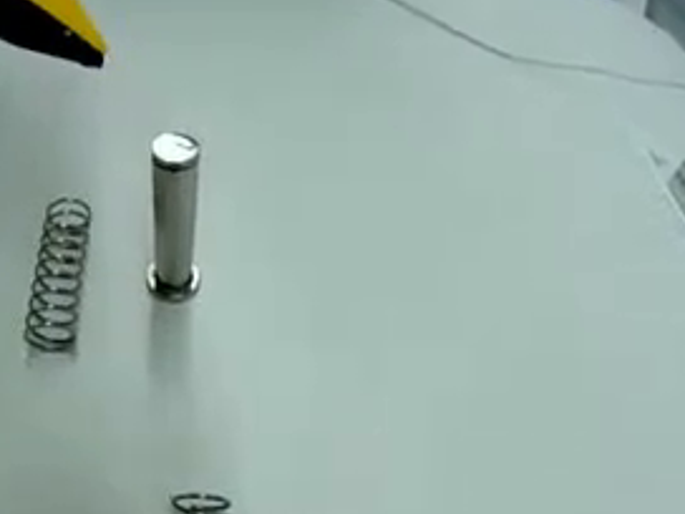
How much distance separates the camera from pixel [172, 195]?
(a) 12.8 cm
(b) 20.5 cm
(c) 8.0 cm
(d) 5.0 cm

a

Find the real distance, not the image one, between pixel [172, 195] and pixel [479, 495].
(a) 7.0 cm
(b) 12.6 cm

b

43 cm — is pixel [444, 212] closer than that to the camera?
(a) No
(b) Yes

b

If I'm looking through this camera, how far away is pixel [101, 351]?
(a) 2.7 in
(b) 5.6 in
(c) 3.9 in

b

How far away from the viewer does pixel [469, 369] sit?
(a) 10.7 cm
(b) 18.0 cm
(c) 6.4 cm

b

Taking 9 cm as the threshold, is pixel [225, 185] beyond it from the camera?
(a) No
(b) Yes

b

